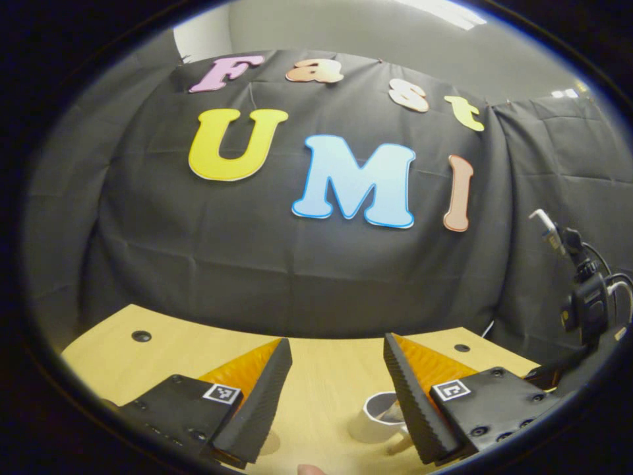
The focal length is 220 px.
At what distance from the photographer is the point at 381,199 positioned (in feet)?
2.202

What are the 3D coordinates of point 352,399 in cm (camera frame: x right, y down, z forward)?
(6.4, 38.8, 31.5)

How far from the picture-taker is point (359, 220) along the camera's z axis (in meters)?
0.654

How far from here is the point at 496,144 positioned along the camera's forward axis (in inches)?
25.76

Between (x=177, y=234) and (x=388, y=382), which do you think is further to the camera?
(x=177, y=234)

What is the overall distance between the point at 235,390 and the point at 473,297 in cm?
94.0

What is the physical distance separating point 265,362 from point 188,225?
707 mm

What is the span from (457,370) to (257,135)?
812 millimetres

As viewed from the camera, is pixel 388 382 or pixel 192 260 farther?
pixel 192 260

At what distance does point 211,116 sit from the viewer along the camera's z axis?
2.087ft

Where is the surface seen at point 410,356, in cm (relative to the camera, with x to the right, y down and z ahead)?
(5.4, 8.1, 9.8)

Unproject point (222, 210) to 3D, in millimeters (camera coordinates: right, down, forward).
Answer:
(-317, -103, 655)

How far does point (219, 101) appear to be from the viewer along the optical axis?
25.25 inches

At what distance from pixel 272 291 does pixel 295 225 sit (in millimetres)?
258

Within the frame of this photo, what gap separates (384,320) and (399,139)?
77.3cm

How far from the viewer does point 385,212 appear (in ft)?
2.212

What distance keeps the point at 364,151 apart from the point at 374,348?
0.753 m

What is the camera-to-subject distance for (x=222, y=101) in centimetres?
64.3

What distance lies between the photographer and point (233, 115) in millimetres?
643

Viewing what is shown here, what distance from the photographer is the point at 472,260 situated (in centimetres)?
67.1

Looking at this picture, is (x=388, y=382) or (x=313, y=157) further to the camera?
(x=313, y=157)
